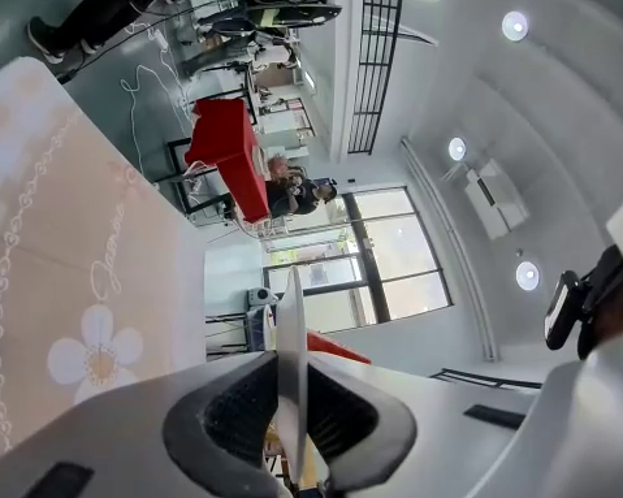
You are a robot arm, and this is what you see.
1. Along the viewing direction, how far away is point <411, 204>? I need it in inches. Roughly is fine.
About 202 inches.
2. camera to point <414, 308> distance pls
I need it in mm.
I'd say 4130 millimeters.
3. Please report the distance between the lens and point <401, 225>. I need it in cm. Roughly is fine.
Depth: 490 centimeters.
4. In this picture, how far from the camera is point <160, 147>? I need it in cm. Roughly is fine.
119 centimeters or so.
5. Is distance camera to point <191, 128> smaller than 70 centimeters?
Nope
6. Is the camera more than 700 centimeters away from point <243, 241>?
Nope
